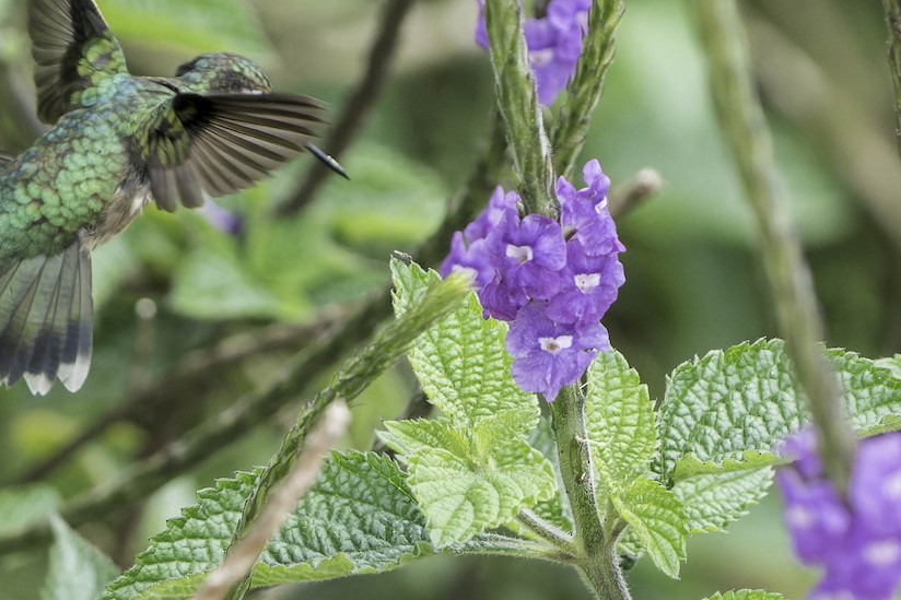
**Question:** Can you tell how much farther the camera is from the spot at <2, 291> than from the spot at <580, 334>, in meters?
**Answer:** 0.075

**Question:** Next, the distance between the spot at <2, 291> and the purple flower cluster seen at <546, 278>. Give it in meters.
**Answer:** 0.112

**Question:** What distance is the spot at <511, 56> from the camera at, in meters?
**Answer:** 0.273

